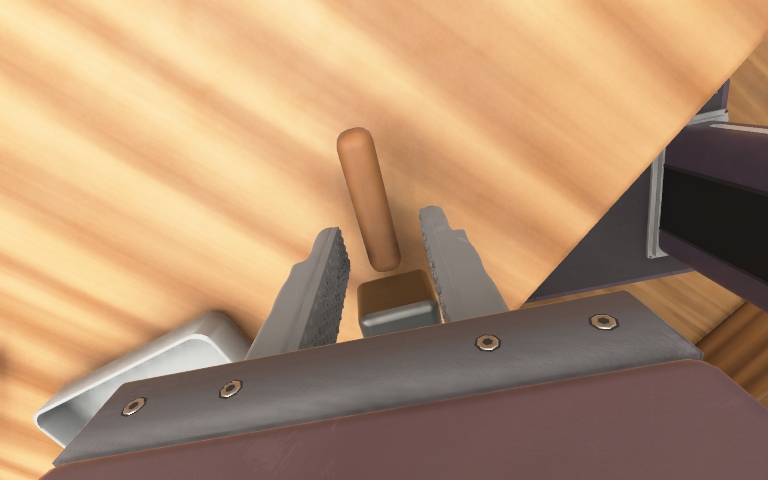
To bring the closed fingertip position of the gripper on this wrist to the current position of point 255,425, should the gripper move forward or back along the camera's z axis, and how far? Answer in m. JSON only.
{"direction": "back", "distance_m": 0.125}

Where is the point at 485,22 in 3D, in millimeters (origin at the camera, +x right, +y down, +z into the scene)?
(49, -106, 176)

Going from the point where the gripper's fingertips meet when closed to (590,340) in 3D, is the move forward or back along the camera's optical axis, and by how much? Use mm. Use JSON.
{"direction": "back", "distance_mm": 124}

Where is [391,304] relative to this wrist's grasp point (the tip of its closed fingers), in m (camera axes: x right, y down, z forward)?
(0.004, 0.032, -0.012)

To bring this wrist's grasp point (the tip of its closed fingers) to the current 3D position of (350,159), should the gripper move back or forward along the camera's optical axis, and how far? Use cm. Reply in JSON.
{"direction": "back", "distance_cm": 3.7}

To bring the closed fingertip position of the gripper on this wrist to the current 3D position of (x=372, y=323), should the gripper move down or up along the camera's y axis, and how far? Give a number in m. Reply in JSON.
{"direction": "down", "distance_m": 0.040}

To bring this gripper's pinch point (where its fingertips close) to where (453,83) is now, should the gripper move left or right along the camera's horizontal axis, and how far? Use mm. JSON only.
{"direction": "right", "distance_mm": 36}

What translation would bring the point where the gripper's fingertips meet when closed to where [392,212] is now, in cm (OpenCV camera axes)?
(0.5, -1.6, 2.8)

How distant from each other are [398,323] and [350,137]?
87mm

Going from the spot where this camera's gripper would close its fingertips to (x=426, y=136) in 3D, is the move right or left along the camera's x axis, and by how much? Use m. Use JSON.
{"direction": "right", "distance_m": 0.023}

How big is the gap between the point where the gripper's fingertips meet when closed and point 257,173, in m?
0.082

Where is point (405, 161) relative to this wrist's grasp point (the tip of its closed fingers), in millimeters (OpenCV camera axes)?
(12, -43, 16)

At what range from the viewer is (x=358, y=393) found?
6.2cm

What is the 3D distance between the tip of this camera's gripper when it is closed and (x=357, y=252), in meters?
0.042

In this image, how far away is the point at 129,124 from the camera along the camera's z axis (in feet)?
0.636

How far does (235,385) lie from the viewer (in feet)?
0.233

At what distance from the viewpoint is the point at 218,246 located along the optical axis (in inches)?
8.74

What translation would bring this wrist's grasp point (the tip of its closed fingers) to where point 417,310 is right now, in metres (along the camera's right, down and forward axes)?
(0.016, 0.034, -0.016)
